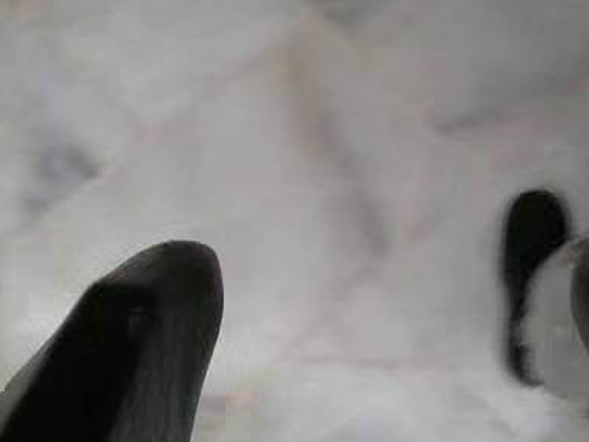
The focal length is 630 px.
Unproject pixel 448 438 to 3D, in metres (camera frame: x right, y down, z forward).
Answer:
(0.159, 0.225, 0.628)

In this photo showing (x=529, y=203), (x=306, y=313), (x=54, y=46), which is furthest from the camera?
(x=54, y=46)

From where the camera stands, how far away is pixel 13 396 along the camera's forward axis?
65 mm

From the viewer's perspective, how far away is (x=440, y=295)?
626mm

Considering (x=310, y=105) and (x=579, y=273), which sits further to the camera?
(x=310, y=105)

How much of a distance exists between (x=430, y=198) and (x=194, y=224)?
25.9 cm

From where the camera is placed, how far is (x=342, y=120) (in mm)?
655

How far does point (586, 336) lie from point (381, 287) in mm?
543

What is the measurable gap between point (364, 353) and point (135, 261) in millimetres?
580

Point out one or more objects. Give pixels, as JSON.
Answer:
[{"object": "pale marble floor", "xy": [318, 37]}]

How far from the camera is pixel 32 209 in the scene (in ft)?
2.528

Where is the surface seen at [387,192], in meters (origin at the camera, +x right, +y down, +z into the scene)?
(0.097, -0.030, 0.638)

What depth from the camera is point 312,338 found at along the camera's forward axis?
0.659m

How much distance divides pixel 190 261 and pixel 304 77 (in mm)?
606

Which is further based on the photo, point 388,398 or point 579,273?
point 388,398

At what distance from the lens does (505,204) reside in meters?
0.610

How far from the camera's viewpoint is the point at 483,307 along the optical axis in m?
0.615

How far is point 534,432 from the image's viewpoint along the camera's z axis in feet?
1.991
